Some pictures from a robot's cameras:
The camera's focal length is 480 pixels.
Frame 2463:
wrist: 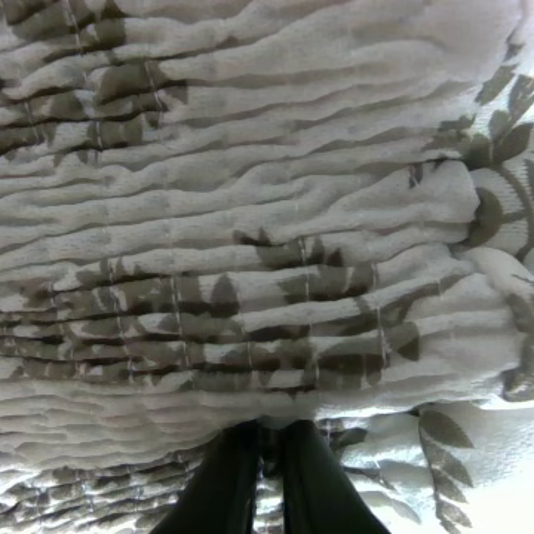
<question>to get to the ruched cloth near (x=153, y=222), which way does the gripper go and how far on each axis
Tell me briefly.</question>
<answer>1.6 centimeters to the left, 4.5 centimeters up and 0.0 centimeters forward.</answer>
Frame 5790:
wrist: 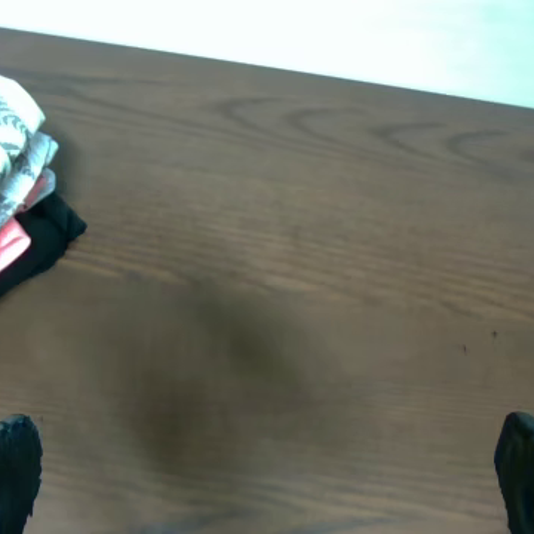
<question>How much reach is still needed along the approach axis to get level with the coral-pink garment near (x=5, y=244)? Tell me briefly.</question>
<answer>25.7 centimeters along the approach axis.</answer>
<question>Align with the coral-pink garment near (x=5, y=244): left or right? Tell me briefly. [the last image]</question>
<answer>From what I can see, left.</answer>
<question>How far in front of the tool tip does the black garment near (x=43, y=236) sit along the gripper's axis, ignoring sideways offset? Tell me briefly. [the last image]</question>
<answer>About 29.3 centimeters, forward only.</answer>
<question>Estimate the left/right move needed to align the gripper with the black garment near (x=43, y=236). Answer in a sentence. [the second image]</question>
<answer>My estimate is 17.7 centimeters to the left.</answer>
